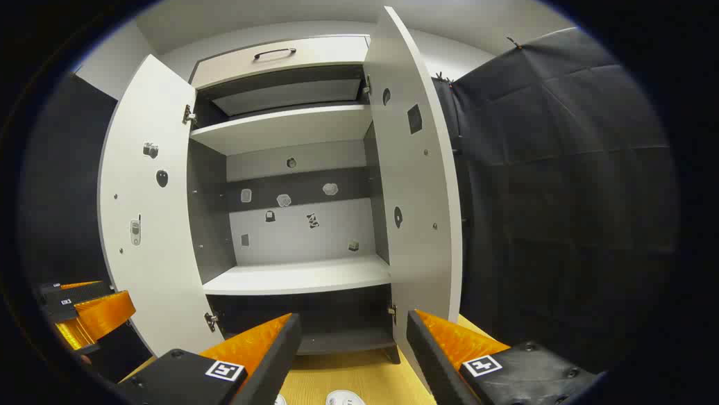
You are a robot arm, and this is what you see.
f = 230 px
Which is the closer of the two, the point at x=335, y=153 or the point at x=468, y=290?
Between the point at x=335, y=153 and the point at x=468, y=290, the one that comes first in depth is the point at x=335, y=153.
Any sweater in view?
No
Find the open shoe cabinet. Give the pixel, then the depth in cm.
x=292, y=169, 72cm
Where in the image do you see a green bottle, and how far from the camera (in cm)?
I don't see a green bottle.
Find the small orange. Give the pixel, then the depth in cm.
No small orange in view, so I can't say.
